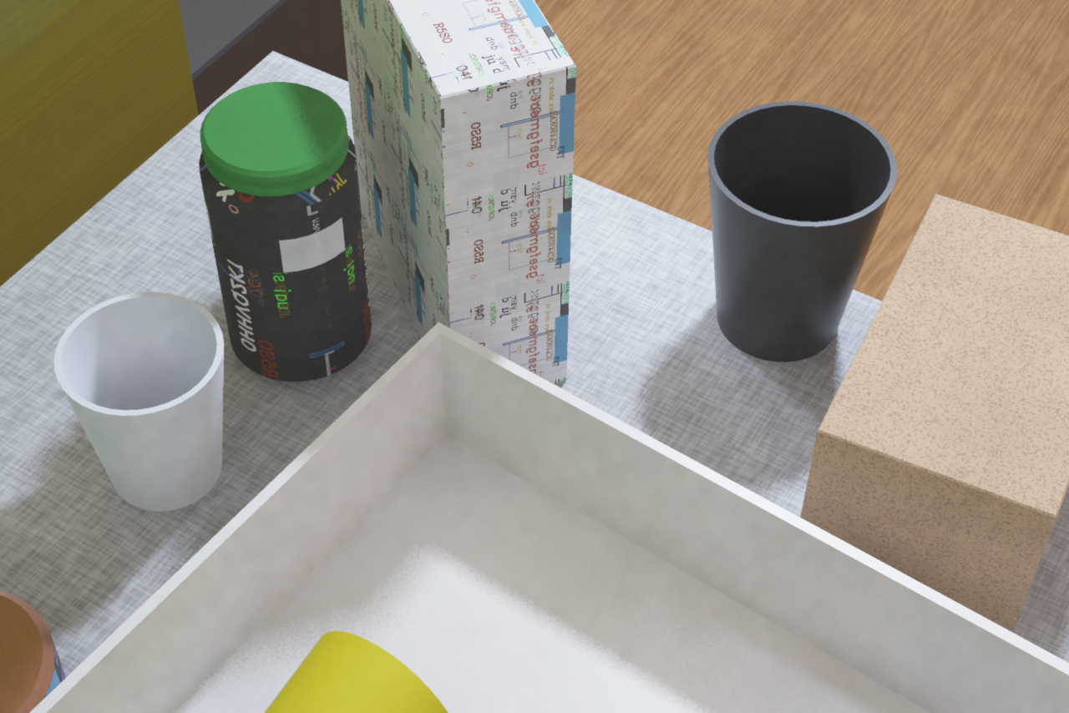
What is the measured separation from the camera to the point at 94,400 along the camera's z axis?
0.798 meters

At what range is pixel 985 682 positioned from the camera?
69.9 centimetres

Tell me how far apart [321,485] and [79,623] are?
0.125 meters

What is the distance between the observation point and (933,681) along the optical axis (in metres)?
0.720

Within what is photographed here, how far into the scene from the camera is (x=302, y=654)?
75.2cm

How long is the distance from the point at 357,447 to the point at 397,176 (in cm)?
14.1

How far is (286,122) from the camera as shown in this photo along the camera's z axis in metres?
0.781

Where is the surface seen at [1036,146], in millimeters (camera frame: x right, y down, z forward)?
(694, -290, 2392)

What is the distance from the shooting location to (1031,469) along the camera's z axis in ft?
2.326

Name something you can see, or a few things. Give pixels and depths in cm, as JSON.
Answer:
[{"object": "box", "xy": [468, 166], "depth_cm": 73.6}]

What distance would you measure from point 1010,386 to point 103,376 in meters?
0.407

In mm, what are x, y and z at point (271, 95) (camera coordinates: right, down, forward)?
(-121, -120, 794)

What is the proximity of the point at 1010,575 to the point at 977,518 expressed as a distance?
0.034 meters

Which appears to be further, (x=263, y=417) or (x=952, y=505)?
(x=263, y=417)

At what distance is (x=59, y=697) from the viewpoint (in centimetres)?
65.5

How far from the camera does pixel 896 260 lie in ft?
7.349

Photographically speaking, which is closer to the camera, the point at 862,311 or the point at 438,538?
the point at 438,538

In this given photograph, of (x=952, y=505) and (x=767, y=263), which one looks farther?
(x=767, y=263)
